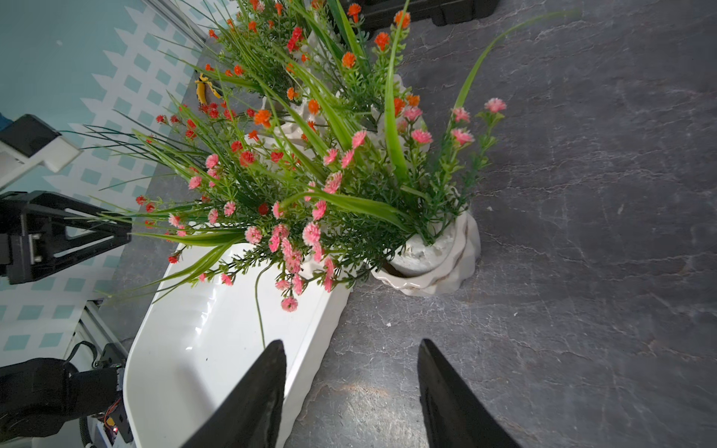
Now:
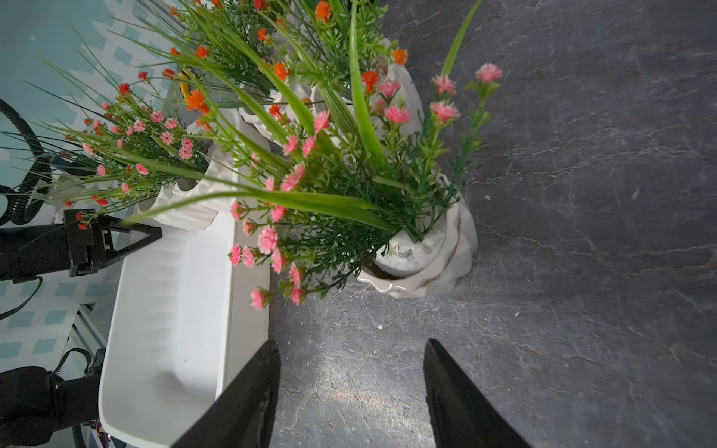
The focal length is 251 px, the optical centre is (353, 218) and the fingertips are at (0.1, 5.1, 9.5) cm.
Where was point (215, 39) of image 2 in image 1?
[249, 59]
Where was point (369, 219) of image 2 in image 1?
[395, 220]
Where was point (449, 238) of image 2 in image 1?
[458, 242]
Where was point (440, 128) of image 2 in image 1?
[457, 149]
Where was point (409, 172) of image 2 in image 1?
[428, 183]
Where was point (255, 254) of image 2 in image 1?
[295, 245]
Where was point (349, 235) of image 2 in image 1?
[372, 235]
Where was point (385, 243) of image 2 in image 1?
[402, 244]
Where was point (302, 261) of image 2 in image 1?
[335, 254]
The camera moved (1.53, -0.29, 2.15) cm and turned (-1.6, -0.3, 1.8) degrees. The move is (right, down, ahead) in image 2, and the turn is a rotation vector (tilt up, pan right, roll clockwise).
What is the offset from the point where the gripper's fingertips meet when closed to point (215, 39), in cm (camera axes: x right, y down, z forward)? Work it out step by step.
Same point in image 1: (249, 59)
Lens distortion: small
With the camera's turn undone = (249, 59) rotated by (1.6, 0.3, -1.8) degrees = (244, 53)
Shift in x = 244 - 215 = 29 px
Pixels from centre = 244 - 353 = -109 px
Depth = (focal length × move right - pixels from centre × move ahead) / shift = (251 × 1.53 - (-109) × 2.15) / 29 = (384.03 - (-234.35)) / 29 = 618.38 / 29 = 21.3 cm
Right of the camera ≈ -11.7 cm
Down from the camera ≈ -14.1 cm
From the fingertips = (right, down, depth) - fingertips = (-11.7, -14.1, 21.3) - (0.1, 5.1, 9.5) = (-11.8, -19.2, 11.8) cm
Between the fingers? no
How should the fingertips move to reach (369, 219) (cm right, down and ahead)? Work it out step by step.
Same point in image 1: (395, 220)
Lens distortion: small
With the camera's turn undone = (395, 220) rotated by (1.6, 0.3, -1.8) degrees = (396, 212)
Shift in x = 396 - 369 = 27 px
Pixels from centre = 396 - 353 = 43 px
Depth = (focal length × move right - pixels from centre × move ahead) / shift = (251 × 1.53 - 43 × 2.15) / 27 = (384.03 - 92.45) / 27 = 291.58 / 27 = 10.8 cm
Right of the camera = (x - centre x) × depth / focal length = (369 - 353) × 10.8 / 251 = 0.7 cm
Down from the camera = (y - centre y) × depth / focal length = (219 - 218) × 10.8 / 251 = 0.0 cm
From the fingertips = (right, down, depth) - fingertips = (0.7, 0.0, 10.8) - (0.1, 5.1, 9.5) = (0.6, -5.1, 1.3) cm
Between the fingers? no
